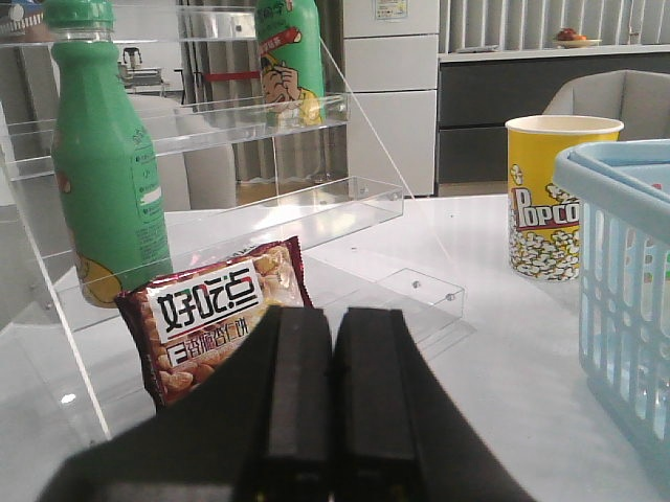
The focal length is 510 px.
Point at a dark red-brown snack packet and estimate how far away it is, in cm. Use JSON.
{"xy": [190, 318], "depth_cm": 35.0}
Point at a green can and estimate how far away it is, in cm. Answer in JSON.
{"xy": [287, 23], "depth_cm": 50.4}
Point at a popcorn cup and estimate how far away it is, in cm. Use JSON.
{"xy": [542, 211], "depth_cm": 57.6}
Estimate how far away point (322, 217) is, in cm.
48.3
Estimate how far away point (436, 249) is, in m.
0.717
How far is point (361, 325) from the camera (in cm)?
10.3
